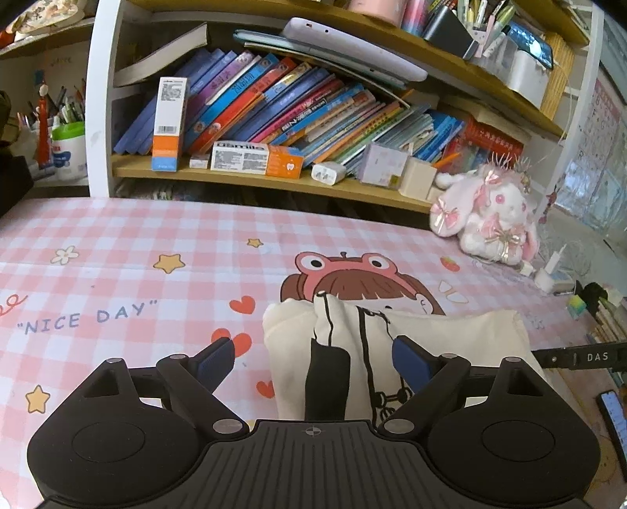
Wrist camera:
The spot at pixel (165,110) sits 320 millimetres from the camera.
The distance from the camera to the spot at pixel (476,87) is 437 millimetres.
For the spot at pixel (108,366) versus the spot at pixel (283,268), closer to the camera is the spot at pixel (108,366).
Subtracting the depth of the spot at pixel (287,232) from that of the spot at pixel (326,129) gives 82 millimetres.
The distance from the camera to the spot at pixel (154,188) comes out to 439 millimetres.
The distance separating the spot at pixel (165,110) and the spot at pixel (154,188) is roughly 160 millimetres.
Straight-line distance, the spot at pixel (476,87) to the spot at pixel (108,366): 667 millimetres.
The straight-line distance between the spot at pixel (326,129) and the spot at pixel (283,268) is 285 millimetres.
